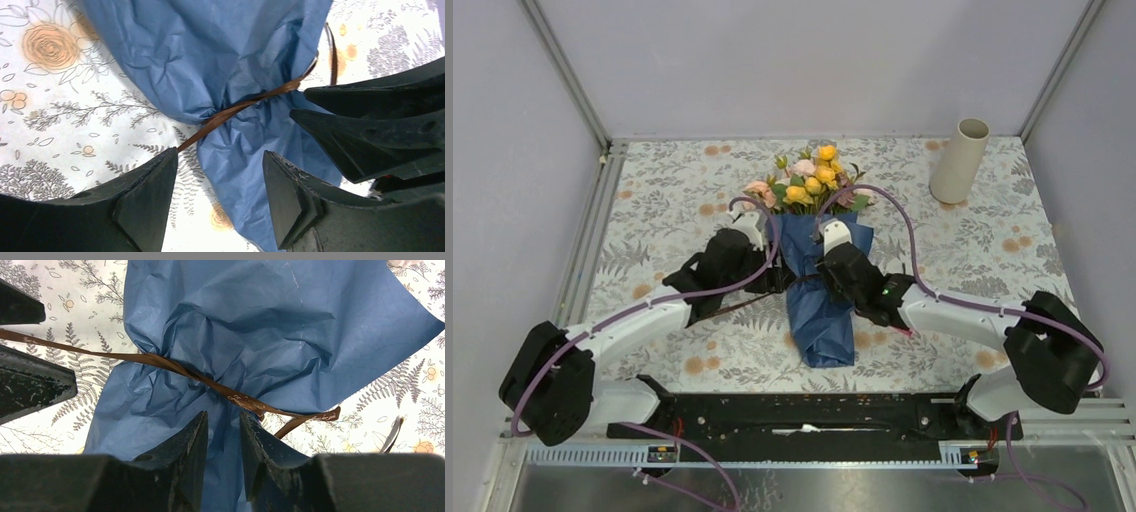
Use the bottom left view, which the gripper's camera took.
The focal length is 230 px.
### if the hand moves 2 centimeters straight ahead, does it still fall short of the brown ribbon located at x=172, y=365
yes

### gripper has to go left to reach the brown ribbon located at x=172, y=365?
yes

